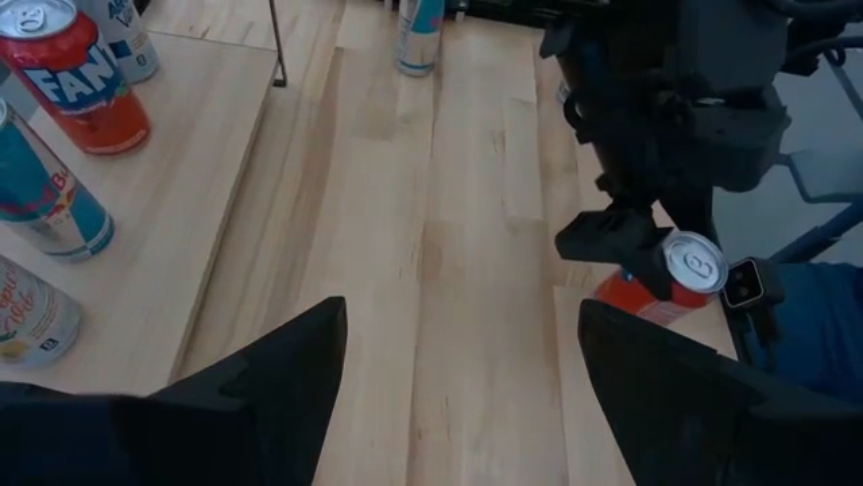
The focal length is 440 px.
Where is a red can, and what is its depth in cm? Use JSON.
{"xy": [55, 51], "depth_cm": 30.8}
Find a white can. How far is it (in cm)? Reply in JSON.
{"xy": [41, 315], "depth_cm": 28.3}
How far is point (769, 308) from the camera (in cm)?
43.2
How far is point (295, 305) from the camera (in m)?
0.40
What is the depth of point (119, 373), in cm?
31.1
